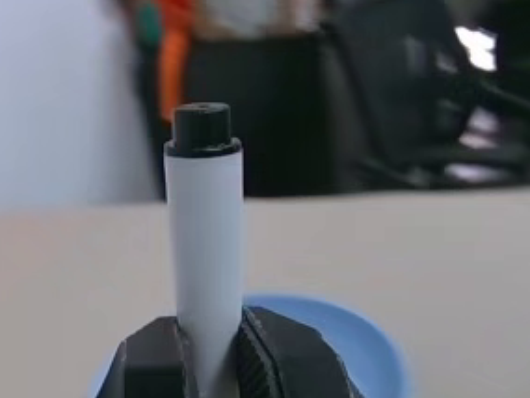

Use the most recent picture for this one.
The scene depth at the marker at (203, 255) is 0.090 m.
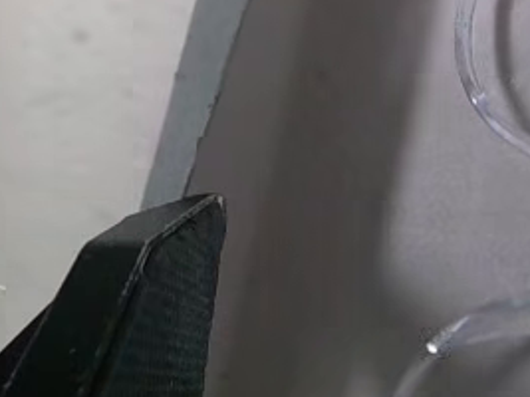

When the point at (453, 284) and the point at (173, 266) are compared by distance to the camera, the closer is the point at (173, 266).
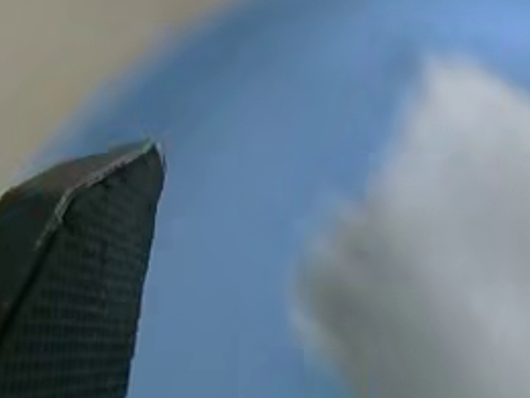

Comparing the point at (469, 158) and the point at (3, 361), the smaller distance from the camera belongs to the point at (3, 361).
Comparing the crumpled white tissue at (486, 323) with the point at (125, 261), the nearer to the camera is the point at (125, 261).
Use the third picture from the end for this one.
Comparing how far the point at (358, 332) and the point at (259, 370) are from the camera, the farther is the point at (358, 332).
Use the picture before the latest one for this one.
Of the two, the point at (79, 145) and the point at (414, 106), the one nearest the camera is the point at (414, 106).
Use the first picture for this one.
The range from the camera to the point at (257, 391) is 0.078 m.
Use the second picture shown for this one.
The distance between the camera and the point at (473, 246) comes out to 0.110 m.
